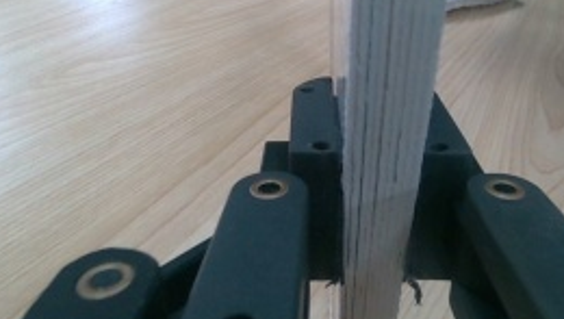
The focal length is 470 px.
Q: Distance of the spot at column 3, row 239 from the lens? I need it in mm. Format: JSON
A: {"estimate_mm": 182}
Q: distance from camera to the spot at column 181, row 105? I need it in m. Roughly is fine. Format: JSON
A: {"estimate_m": 0.25}
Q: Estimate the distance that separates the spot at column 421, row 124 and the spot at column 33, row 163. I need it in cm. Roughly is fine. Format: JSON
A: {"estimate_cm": 19}
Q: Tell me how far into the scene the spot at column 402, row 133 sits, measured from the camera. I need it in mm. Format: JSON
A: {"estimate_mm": 67}
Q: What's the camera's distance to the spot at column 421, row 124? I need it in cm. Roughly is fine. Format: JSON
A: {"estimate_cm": 7}
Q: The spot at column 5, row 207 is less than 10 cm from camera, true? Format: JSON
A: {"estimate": false}
